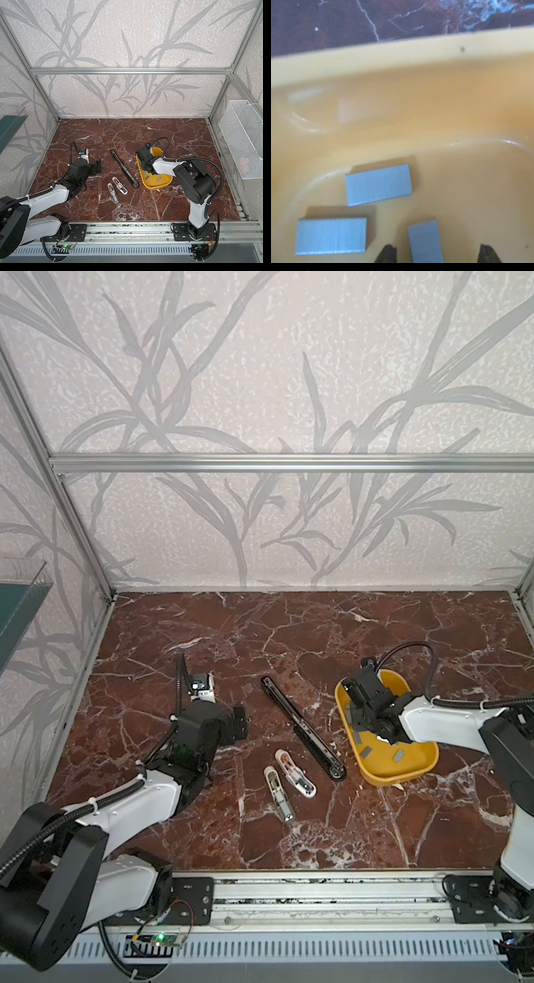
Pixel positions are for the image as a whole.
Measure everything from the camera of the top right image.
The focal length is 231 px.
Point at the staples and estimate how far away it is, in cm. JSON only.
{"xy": [427, 258], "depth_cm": 9.8}
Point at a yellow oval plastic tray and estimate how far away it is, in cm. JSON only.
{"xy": [435, 48], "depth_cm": 4.8}
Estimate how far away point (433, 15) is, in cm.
12.4
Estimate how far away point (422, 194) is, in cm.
10.4
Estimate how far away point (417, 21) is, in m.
0.122
